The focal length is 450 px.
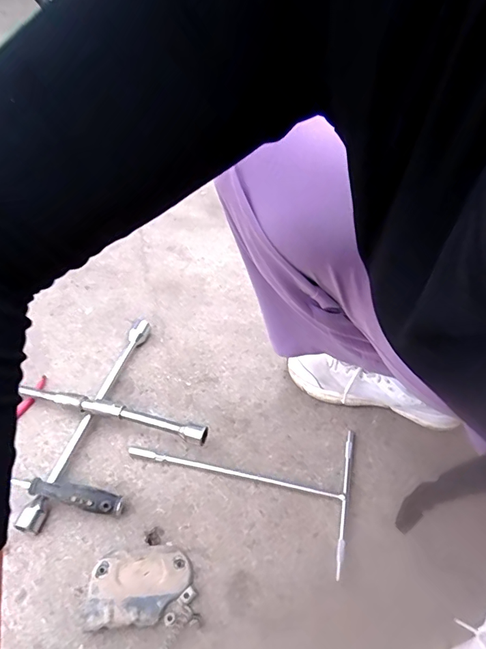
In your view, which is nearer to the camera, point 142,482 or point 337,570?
point 337,570

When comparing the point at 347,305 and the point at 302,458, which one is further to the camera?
the point at 302,458

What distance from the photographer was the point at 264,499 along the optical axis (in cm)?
56.4

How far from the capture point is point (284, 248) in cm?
39.0

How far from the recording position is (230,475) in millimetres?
587

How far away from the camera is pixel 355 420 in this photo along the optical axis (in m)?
0.639

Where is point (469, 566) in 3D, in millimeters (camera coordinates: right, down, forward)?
(263, 281, 518)

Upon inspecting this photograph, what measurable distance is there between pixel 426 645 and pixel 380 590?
0.064 m

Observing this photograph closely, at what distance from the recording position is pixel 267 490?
572 millimetres

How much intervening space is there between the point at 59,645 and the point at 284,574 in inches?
9.78

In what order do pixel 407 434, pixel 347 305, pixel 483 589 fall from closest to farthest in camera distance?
pixel 347 305 → pixel 483 589 → pixel 407 434

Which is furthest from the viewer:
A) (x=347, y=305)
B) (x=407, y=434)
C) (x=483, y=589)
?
(x=407, y=434)

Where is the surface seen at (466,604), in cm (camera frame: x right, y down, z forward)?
(24.7, 30.9, 49.3)

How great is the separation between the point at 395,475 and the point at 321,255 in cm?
34.9

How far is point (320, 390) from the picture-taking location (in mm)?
652

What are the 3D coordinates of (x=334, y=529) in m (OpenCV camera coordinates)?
(0.111, 0.247, 0.538)

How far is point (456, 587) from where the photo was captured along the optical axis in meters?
0.504

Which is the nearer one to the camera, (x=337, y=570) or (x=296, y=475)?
(x=337, y=570)

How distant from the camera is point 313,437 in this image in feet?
2.038

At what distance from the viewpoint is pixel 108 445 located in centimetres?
61.5

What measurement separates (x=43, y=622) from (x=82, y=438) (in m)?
0.211

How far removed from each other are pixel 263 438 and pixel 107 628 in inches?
11.05

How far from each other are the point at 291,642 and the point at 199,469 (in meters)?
0.217
